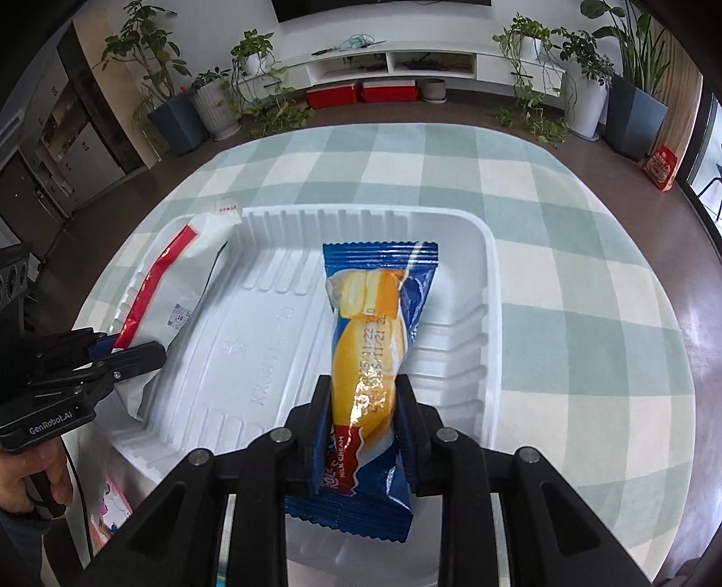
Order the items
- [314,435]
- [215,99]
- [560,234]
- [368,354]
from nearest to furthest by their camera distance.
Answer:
[314,435]
[368,354]
[560,234]
[215,99]

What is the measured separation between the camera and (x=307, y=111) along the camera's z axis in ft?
4.757

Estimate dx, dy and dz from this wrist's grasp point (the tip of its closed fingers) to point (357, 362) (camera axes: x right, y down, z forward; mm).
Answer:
(-3, -18, -27)

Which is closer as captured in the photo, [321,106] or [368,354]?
[368,354]

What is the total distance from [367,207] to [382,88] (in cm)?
181.9

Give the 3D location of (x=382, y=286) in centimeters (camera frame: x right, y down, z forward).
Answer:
(0.9, -1.1, 11.8)

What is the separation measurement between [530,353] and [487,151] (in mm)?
204

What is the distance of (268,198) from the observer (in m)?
0.241

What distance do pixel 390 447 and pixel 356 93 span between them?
2040 millimetres

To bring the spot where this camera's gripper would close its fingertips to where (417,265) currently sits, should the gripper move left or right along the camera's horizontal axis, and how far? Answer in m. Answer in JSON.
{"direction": "right", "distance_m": 0.026}

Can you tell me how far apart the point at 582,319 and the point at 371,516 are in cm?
16.5

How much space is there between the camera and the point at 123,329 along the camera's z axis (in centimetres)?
13.2

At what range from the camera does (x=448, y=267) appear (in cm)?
15.9

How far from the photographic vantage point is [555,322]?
0.139 meters

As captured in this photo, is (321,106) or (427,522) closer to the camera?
(427,522)

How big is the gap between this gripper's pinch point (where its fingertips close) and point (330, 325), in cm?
5.1

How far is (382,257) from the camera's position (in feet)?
0.438

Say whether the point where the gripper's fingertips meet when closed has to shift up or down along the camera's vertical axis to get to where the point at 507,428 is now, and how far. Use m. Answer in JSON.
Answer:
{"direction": "down", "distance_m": 0.023}

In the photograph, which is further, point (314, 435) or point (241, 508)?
point (314, 435)

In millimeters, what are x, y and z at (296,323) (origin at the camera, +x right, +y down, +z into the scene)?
(-41, 6, 169)

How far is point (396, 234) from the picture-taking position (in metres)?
0.170

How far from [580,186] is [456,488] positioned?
0.934 ft

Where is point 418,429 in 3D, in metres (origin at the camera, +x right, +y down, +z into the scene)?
(0.018, 0.036, 0.080)

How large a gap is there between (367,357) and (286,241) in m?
0.131

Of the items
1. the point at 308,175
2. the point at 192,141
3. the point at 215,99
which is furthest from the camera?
the point at 192,141

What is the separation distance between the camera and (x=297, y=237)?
193mm

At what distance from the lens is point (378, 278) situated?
0.395 ft
